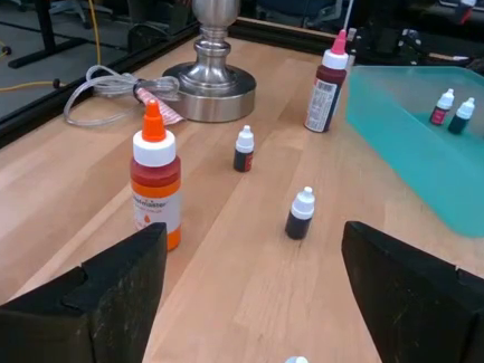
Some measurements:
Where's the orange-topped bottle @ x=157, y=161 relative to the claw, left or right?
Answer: With the gripper as reference, the orange-topped bottle @ x=157, y=161 sits to the left.
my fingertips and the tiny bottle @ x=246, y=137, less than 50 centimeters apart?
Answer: yes
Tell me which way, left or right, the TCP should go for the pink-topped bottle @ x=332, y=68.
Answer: From the hand's current position, the pink-topped bottle @ x=332, y=68 is to the right.
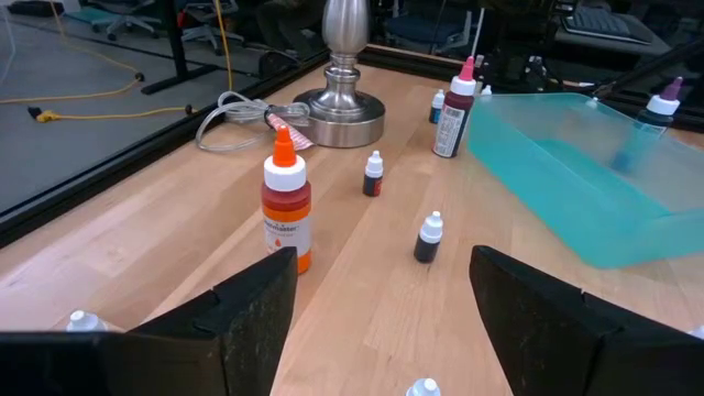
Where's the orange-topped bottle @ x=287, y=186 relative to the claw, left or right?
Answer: With the gripper as reference, the orange-topped bottle @ x=287, y=186 sits to the left.
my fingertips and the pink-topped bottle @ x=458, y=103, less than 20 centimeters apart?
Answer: no
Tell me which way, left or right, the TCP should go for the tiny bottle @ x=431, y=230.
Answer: From the hand's current position, the tiny bottle @ x=431, y=230 is to the right.
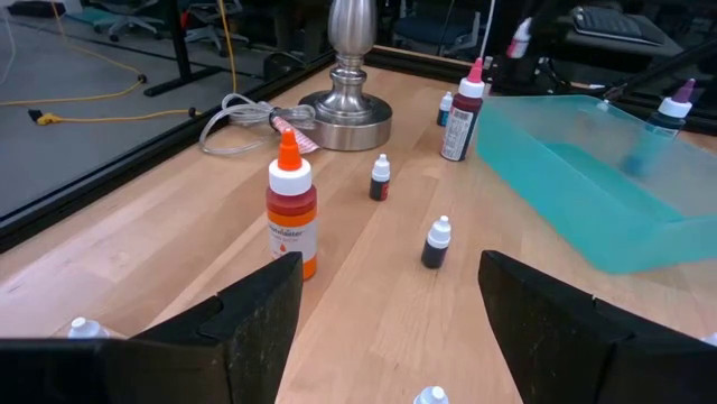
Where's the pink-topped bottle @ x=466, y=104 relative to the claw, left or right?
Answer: With the gripper as reference, the pink-topped bottle @ x=466, y=104 sits to the right.
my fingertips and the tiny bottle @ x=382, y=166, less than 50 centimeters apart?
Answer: yes
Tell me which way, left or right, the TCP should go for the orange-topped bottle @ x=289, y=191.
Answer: From the hand's current position, the orange-topped bottle @ x=289, y=191 is to the left.
